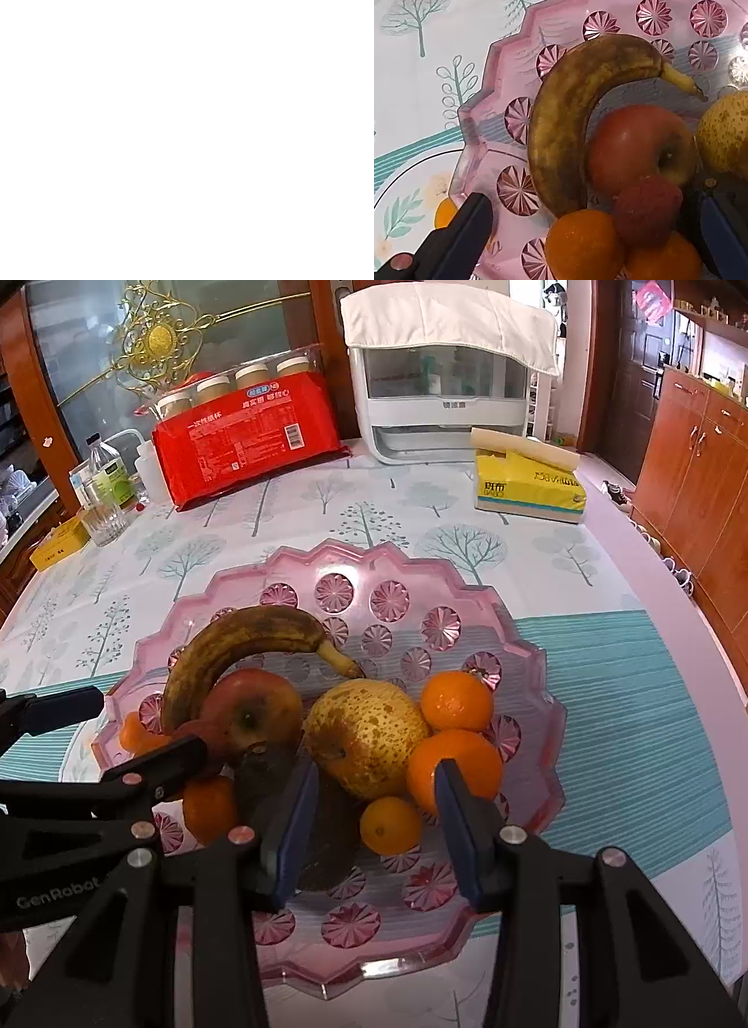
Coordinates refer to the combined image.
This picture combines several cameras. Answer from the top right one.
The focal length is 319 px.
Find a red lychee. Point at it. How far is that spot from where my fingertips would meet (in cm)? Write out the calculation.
Where the fingertips would meet: pixel (591, 198), depth ~ 13.1 cm
Red lychee: pixel (648, 210), depth ~ 13.3 cm
Forward = object depth - fingertip depth = 13.3 - 13.1 = 0.2 cm
Right of the fingertips ~ 2.4 cm
Down from the fingertips ~ 0.7 cm
Straight-line distance = sqrt(forward**2 + right**2 + down**2) = sqrt(0.2**2 + 2.4**2 + 0.7**2) = 2.5 cm
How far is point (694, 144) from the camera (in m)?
0.17
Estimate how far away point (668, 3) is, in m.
0.22
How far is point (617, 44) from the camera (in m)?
0.19
